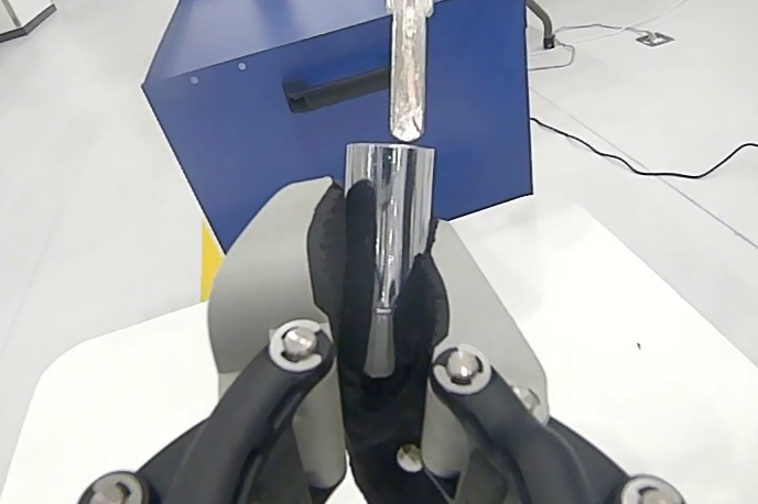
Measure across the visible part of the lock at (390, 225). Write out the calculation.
Physical span ~ 5.1 cm
Edge pixels: (390, 143), (390, 372)
Apparent span = 372 - 143 = 229 px
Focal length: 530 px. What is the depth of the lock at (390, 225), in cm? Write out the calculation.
Distance from the camera = focal length * physical span / apparent span = 530 * 5.1 / 229 = 11.8 cm
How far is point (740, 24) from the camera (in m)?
2.336
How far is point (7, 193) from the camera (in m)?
2.396
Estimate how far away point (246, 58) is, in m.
0.532
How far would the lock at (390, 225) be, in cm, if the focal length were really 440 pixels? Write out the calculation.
Distance from the camera = focal length * physical span / apparent span = 440 * 5.1 / 229 = 9.8 cm
